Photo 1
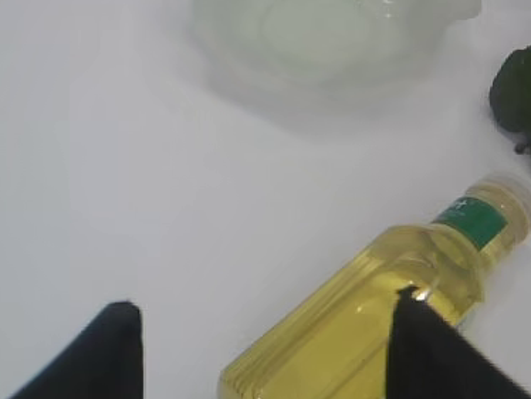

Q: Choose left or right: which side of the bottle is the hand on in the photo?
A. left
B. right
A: A. left
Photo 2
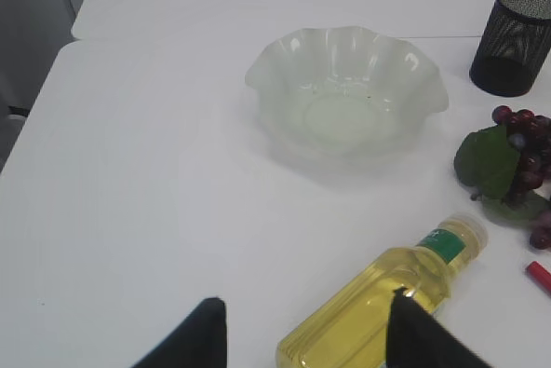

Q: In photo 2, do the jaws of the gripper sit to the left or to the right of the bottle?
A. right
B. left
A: B. left
